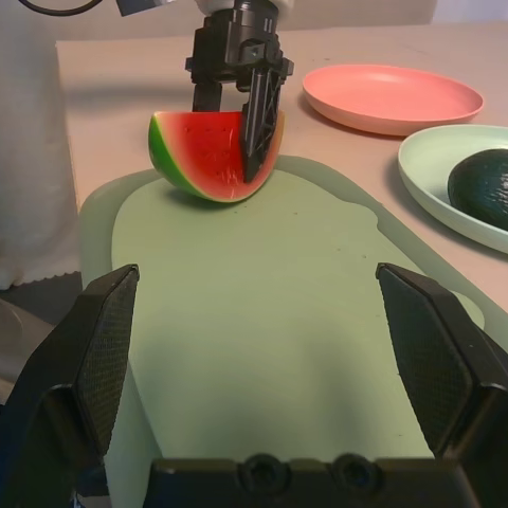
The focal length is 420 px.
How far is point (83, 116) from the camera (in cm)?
42.3
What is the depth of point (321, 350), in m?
0.21
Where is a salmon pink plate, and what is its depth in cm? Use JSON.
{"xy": [381, 100], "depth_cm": 45.5}
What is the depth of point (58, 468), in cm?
7.9
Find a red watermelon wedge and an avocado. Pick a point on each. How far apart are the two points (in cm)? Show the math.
Red watermelon wedge: at (195, 150), depth ≈ 26.9 cm
Avocado: at (503, 187), depth ≈ 25.8 cm
Difference in the image plane ≈ 19.5 cm
Depth difference = 26.9 - 25.8 = 1.1 cm
Total distance = sqrt(difference in the image plane^2 + depth difference^2) = sqrt(19.5^2 + 1.1^2) = 19.5 cm
